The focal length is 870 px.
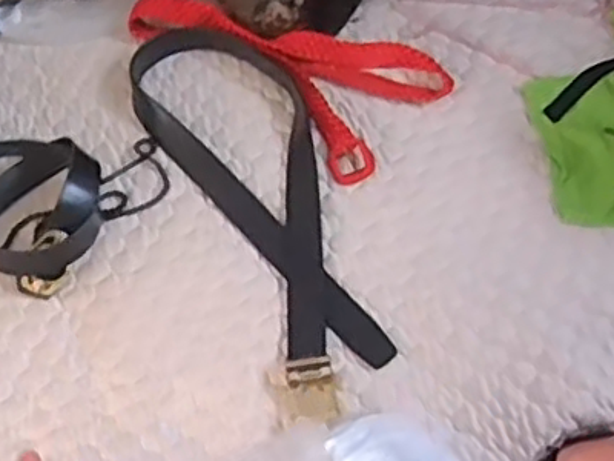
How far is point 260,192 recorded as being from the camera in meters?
0.82

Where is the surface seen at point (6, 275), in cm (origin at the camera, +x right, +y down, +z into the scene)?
(-26.9, 4.1, 77.5)

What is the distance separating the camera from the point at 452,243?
2.595 feet

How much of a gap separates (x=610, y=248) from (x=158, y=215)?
0.41 meters

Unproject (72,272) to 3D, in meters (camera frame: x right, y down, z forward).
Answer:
(-0.211, 0.038, 0.781)

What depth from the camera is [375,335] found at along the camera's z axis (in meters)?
0.74

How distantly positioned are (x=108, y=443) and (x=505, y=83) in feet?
1.67

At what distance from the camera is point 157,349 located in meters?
0.75

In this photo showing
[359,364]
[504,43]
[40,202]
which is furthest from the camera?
[504,43]

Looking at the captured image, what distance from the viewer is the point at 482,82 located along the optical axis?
2.872ft

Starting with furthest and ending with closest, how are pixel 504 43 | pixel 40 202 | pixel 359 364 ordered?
pixel 504 43 > pixel 40 202 > pixel 359 364

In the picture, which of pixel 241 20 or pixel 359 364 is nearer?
pixel 359 364

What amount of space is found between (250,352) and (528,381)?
0.23m

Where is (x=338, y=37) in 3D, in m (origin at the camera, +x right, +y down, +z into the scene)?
(0.033, -0.200, 0.907)

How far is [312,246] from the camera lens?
0.79 m

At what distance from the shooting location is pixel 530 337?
0.73 m

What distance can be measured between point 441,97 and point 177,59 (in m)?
0.27

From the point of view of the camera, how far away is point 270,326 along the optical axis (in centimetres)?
75.2

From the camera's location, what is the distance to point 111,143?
0.85 m

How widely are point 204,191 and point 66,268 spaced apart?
0.479 ft

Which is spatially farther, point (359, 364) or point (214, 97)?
point (214, 97)

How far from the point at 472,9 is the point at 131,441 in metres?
0.55

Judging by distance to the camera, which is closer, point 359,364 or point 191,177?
point 359,364
